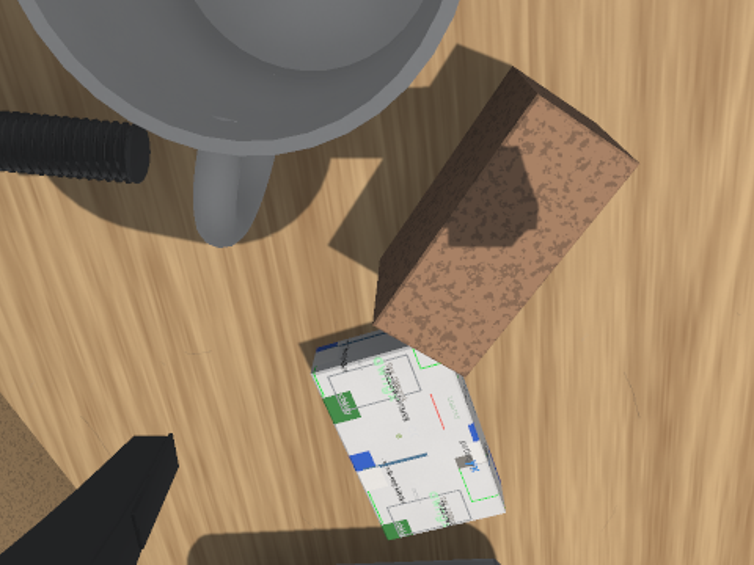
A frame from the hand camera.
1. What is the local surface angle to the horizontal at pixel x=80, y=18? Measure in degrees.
around 90 degrees
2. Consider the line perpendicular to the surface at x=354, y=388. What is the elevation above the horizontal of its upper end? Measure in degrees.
around 90 degrees
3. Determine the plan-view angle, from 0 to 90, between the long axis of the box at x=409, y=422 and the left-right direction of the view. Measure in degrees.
around 70 degrees
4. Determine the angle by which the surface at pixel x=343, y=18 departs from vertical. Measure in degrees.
around 90 degrees
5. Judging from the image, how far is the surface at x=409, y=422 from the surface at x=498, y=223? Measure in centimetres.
around 10.0 cm
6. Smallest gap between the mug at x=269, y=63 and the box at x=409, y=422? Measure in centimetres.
around 7.2 cm
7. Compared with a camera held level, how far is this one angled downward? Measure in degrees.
around 65 degrees
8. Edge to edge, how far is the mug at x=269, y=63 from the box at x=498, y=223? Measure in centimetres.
around 3.2 cm
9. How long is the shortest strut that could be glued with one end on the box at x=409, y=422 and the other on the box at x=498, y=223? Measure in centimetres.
around 0.6 cm
